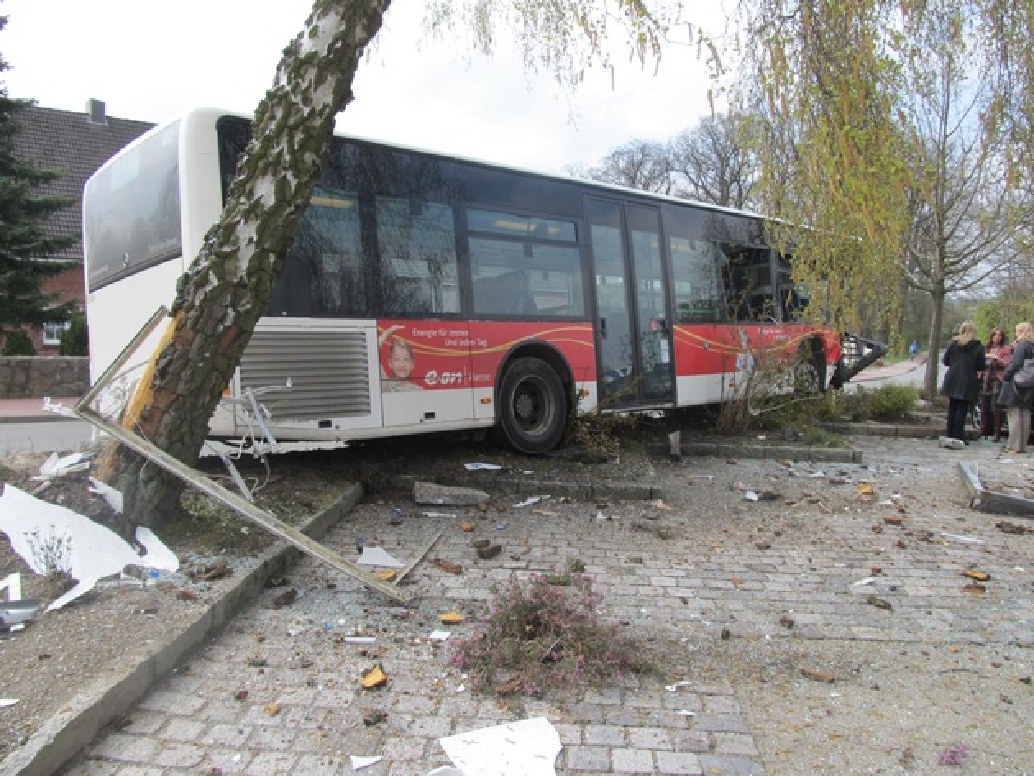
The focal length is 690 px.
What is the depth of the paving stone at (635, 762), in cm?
245.7
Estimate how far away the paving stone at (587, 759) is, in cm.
246.4
